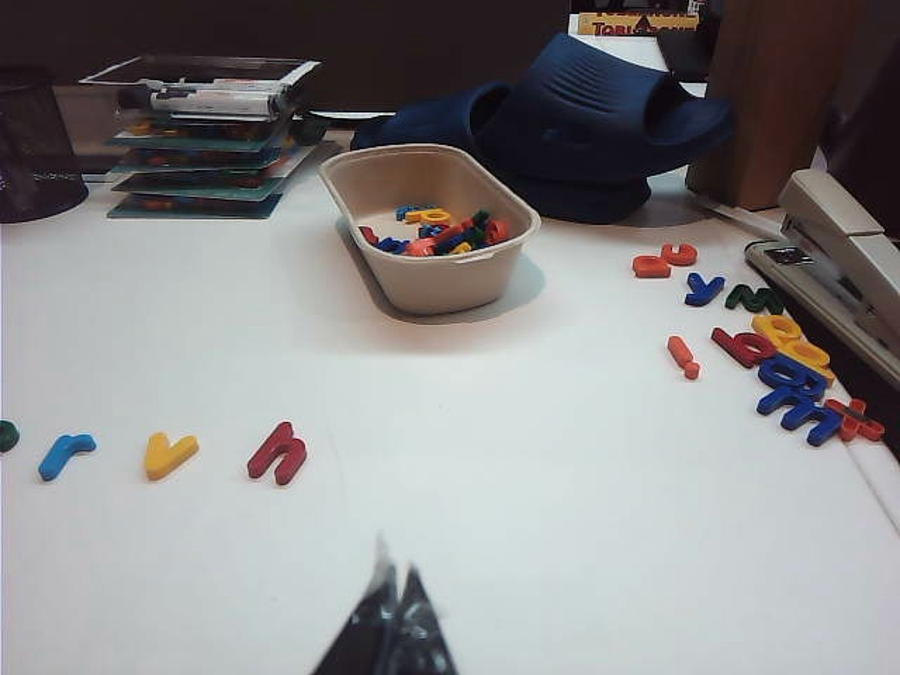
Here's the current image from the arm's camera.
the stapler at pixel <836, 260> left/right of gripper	Right
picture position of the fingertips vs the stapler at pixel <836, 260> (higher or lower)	Lower
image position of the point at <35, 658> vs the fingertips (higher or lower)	Lower
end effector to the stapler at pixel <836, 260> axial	11 inches
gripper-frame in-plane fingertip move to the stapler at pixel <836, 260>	9 inches right, 3 inches down
